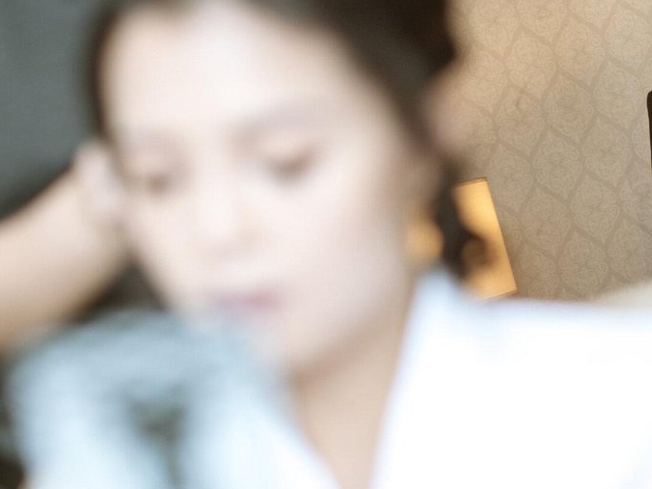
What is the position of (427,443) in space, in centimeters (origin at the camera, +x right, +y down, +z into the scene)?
(5, 11, 76)

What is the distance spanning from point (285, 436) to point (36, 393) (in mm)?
159

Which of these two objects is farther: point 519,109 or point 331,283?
point 519,109

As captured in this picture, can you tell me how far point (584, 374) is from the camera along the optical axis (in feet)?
2.50

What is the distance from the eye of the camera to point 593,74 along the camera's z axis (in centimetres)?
306

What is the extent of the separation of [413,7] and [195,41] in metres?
0.13

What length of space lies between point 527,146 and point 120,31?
215 cm

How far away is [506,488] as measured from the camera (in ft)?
2.44

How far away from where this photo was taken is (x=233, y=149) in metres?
0.75

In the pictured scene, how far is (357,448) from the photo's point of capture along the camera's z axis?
0.77 m

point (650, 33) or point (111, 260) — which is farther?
point (650, 33)

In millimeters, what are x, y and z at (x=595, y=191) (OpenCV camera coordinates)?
(586, -116, 3064)

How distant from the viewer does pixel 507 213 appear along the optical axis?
113 inches

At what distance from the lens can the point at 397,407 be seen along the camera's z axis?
2.54 ft

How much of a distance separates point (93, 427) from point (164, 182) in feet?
0.45

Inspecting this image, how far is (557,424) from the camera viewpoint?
0.75 meters

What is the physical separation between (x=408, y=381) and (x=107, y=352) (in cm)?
17

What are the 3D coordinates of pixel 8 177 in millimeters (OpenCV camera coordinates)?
(-185, -39, 857)

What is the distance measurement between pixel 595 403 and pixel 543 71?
2179 millimetres

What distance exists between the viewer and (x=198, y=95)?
0.76m

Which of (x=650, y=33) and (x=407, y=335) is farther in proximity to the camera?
(x=650, y=33)
